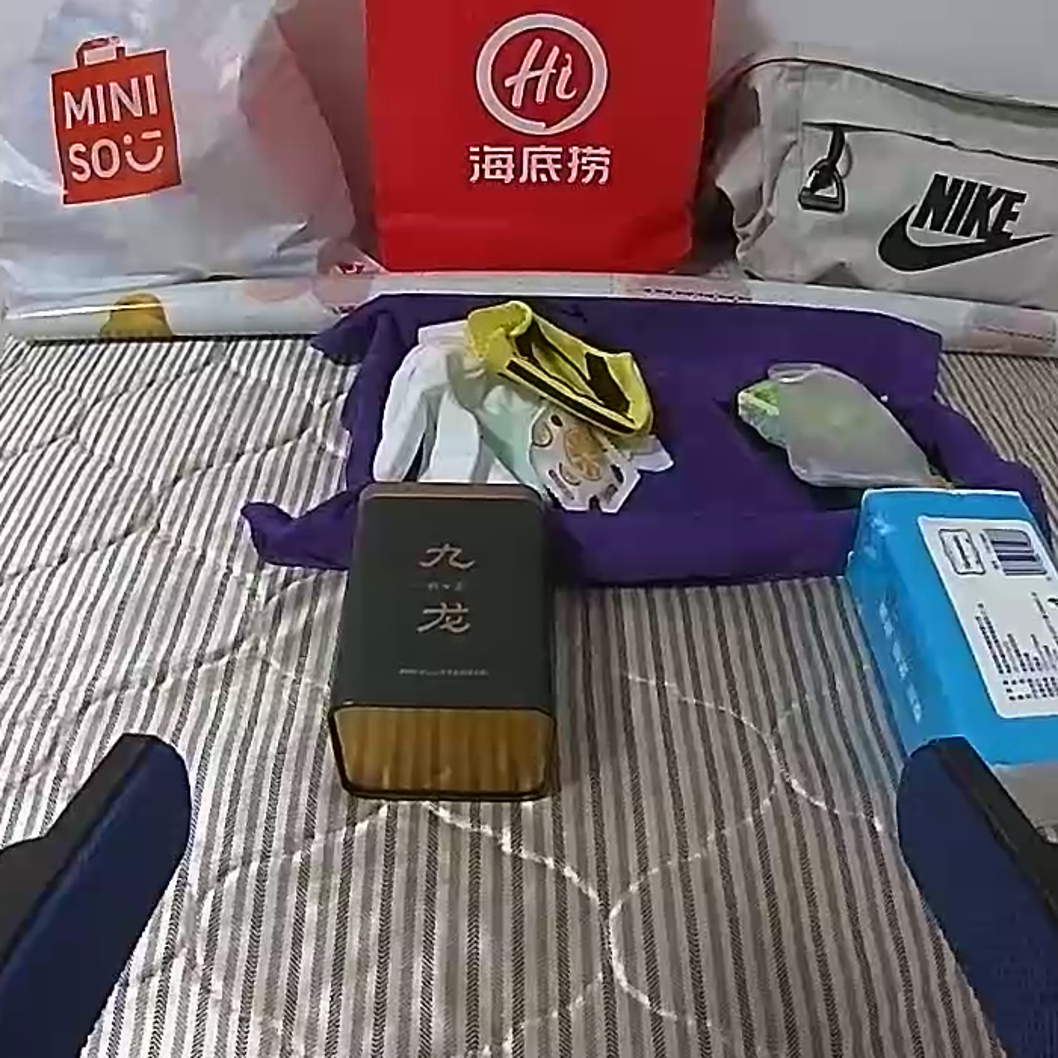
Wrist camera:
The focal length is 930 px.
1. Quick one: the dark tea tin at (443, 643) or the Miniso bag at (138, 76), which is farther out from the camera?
the Miniso bag
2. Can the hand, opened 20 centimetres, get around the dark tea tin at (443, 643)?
yes
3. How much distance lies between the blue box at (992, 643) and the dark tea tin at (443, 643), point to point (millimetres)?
219 millimetres
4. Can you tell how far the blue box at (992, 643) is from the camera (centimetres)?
34.4 centimetres
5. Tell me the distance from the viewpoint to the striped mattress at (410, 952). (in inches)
11.8 inches
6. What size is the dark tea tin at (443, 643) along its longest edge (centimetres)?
13.1 centimetres
